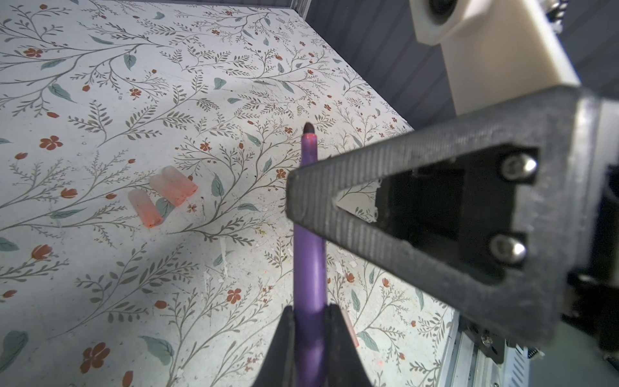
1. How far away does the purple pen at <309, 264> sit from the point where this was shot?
89 millimeters
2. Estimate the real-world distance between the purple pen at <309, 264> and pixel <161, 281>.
185 millimeters
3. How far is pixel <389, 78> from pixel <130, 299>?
683 millimeters
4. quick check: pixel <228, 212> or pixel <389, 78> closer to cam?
Pixel <228, 212>
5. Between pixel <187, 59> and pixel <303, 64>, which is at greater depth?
Pixel <303, 64>
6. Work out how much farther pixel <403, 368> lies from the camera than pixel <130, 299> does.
66 millimeters
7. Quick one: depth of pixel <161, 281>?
202 millimeters
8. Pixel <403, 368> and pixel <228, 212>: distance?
268 millimeters
